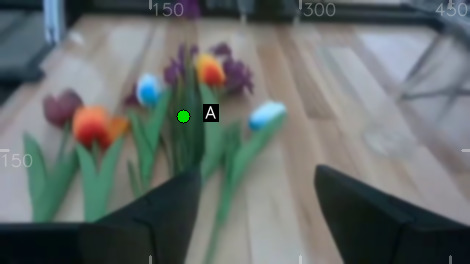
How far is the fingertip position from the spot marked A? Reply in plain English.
About 16 cm from the spot marked A.
